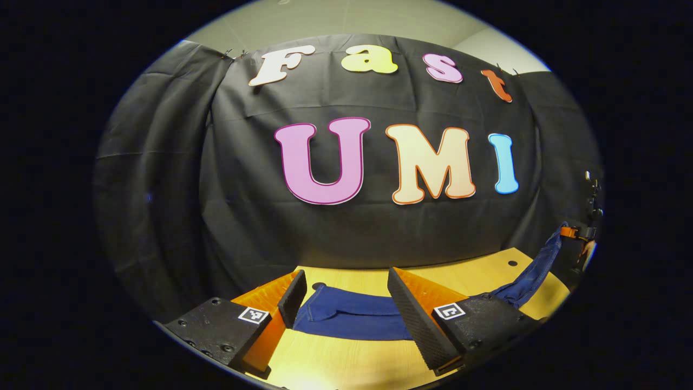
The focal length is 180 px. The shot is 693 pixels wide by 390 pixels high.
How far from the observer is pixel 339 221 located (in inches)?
22.27

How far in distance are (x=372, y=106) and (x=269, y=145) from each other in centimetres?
38.5

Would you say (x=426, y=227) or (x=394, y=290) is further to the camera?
(x=426, y=227)

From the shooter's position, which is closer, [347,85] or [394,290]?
[394,290]

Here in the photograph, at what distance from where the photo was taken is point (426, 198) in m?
0.53

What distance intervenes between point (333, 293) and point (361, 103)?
721mm

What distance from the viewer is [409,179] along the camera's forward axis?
515 millimetres

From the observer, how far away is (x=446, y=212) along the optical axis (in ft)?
1.74

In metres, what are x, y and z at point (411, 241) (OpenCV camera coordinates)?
(0.233, 0.173, 0.566)

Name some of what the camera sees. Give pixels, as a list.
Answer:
- bare wooden table (346, 363)

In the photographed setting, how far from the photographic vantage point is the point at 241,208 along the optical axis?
1.944 feet

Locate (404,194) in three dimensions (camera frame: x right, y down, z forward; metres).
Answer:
(0.186, -0.013, 0.526)

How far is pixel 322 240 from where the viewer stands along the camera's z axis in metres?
0.59

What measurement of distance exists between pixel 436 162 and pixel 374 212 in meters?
0.28

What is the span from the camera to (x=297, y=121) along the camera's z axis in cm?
51.5

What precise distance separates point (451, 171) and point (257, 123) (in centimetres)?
71.5

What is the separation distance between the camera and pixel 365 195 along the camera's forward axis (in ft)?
1.76
